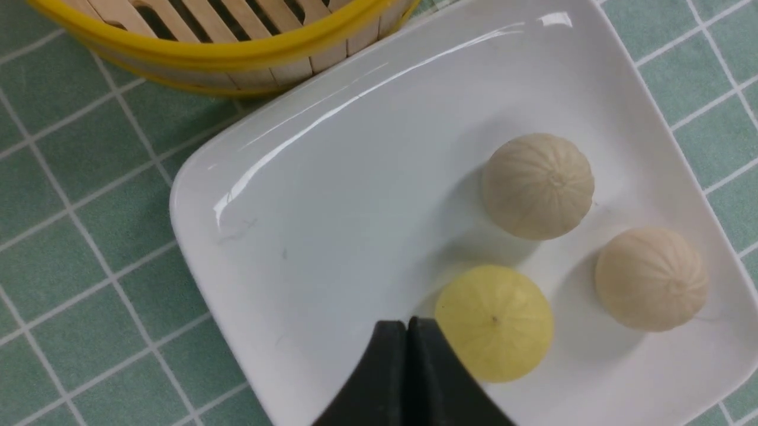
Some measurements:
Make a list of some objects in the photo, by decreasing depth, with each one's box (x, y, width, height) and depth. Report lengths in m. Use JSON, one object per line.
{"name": "white rectangular tray", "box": [171, 0, 587, 426], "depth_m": 0.272}
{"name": "beige round object", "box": [595, 227, 114, 104], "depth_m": 0.247}
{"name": "beige round object", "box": [483, 133, 112, 107], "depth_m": 0.242}
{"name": "yellow round object", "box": [435, 265, 119, 117], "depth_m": 0.237}
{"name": "yellow wooden basket", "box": [28, 0, 392, 96], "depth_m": 0.213}

